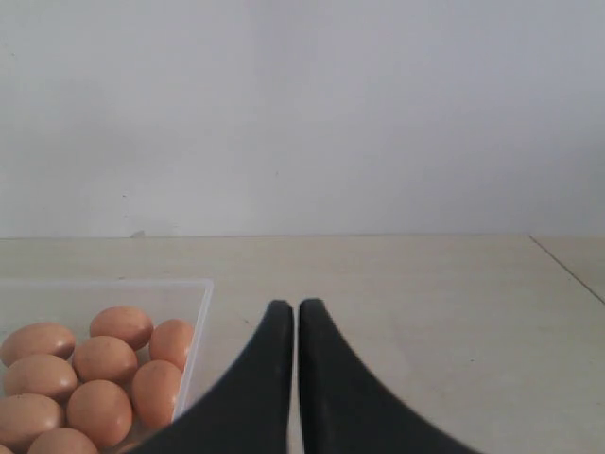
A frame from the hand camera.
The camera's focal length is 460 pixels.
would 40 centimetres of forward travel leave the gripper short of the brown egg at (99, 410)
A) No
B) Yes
A) No
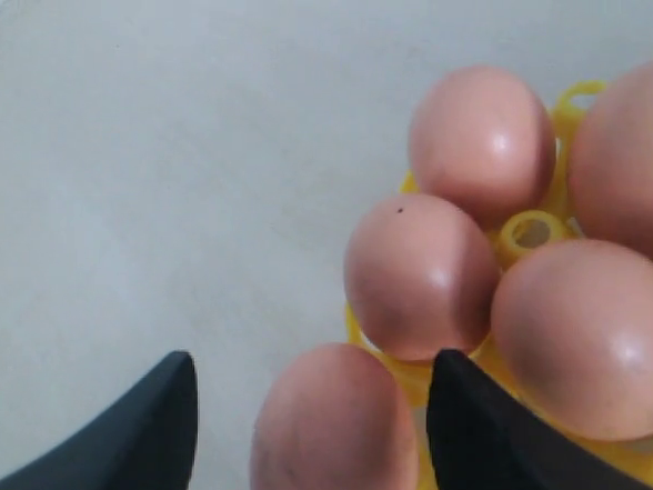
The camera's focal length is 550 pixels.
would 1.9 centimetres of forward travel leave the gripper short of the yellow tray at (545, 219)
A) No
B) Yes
B) Yes
